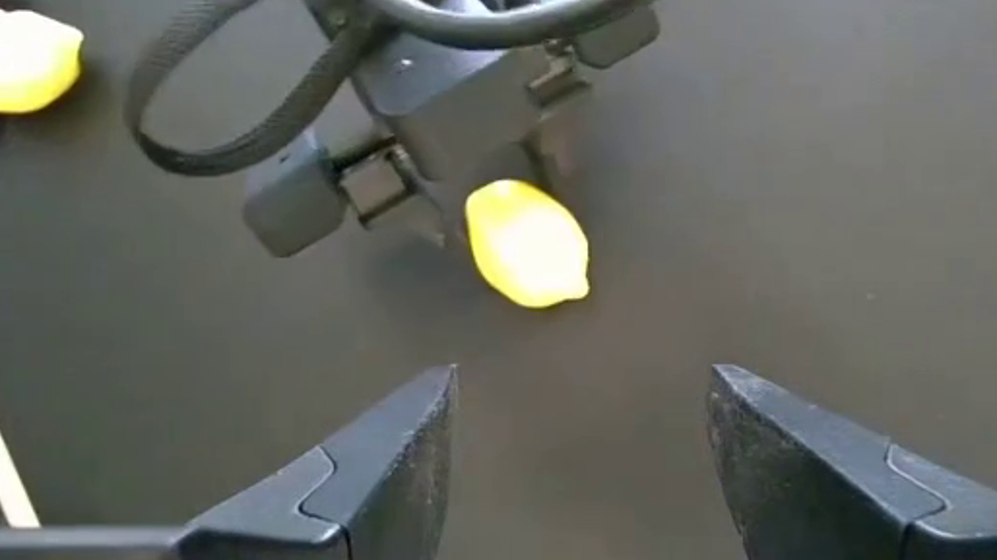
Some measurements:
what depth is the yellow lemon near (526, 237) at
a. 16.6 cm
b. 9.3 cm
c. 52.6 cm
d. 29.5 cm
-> d
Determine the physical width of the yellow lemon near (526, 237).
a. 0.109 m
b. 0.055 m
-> b
